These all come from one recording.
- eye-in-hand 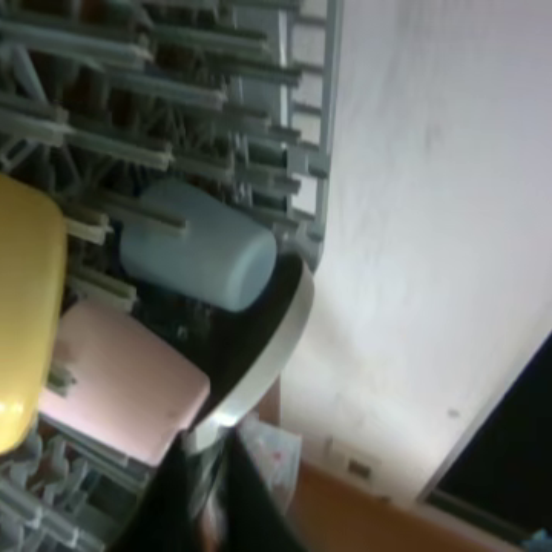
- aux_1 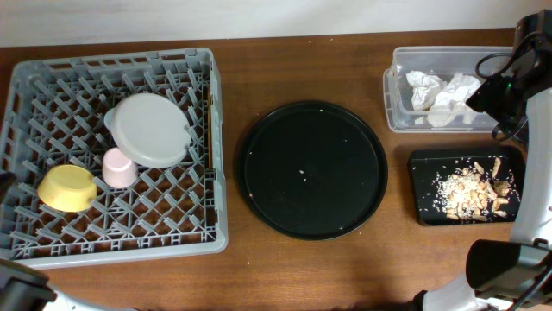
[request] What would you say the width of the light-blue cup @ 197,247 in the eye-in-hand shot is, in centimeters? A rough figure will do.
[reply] 7
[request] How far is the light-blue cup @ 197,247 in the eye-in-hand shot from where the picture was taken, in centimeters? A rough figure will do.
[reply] 30
